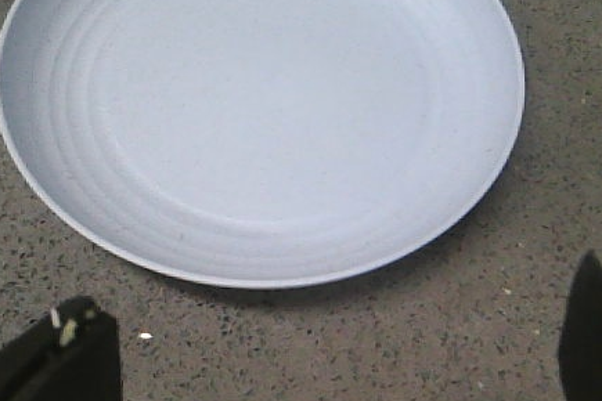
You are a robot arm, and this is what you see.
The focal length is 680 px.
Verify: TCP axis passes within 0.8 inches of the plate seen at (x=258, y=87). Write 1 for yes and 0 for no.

0

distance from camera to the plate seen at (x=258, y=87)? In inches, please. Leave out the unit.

12.6

